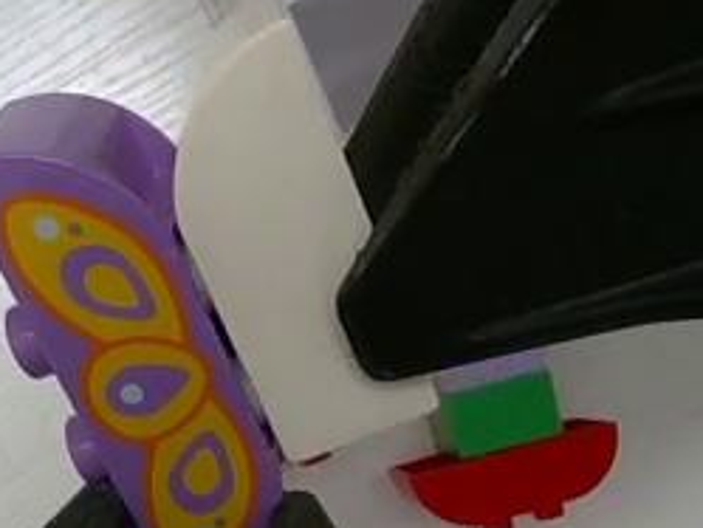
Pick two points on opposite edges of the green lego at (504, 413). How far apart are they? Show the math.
Physical span ≈ 3.6 cm
Edge pixels: (437, 431), (557, 400)
Apparent span = √((557 − 437)² + (431 − 400)²) = 124 px
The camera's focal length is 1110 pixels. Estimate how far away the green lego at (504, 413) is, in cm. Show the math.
Distance from the camera = focal length × physical span / apparent span = 1110 × 3.6 / 124 = 32.2 cm
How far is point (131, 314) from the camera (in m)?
0.125
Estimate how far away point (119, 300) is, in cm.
12.4
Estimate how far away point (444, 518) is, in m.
0.320
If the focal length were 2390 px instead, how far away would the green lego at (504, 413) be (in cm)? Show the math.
Distance from the camera = focal length × physical span / apparent span = 2390 × 3.6 / 124 = 69.4 cm
